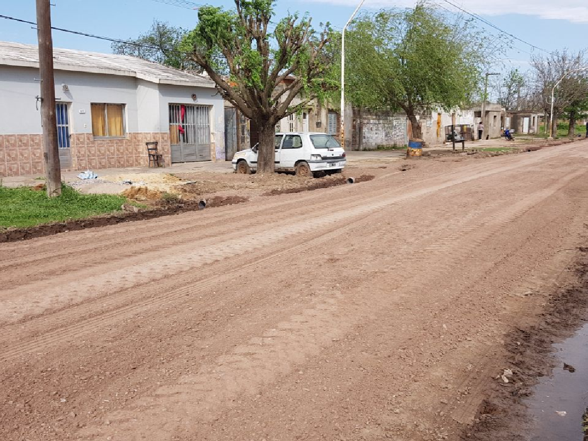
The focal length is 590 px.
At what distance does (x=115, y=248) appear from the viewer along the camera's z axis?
8.88 m

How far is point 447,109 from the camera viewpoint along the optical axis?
3431 centimetres

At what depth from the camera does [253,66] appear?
18.9 m

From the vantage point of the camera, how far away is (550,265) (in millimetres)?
8094

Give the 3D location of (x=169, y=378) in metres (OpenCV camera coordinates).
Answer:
(-0.93, 1.19, 4.45)

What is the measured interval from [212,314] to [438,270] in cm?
313

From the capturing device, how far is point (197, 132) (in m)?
28.1

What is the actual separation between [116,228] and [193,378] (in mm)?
7045

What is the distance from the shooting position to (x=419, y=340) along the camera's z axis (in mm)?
5312

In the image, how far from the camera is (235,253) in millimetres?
8422

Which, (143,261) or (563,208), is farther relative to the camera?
(563,208)

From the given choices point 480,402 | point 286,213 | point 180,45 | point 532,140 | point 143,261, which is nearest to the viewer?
point 480,402

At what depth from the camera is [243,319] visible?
225 inches

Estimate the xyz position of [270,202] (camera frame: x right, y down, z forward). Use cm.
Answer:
(-56, -43, 1415)

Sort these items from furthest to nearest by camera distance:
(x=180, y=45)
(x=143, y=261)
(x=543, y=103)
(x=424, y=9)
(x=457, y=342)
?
(x=543, y=103) > (x=424, y=9) > (x=180, y=45) > (x=143, y=261) > (x=457, y=342)

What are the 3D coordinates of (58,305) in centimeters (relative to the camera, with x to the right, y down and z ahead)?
(-243, 88, 612)

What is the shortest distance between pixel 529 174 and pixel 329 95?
281 inches

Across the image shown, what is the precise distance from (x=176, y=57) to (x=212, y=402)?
4928 centimetres

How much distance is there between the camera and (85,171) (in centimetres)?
2278

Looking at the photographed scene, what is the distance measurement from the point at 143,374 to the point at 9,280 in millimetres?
3519

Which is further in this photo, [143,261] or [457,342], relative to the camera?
[143,261]

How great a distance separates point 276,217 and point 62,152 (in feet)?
47.2

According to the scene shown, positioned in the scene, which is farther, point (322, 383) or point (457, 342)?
point (457, 342)
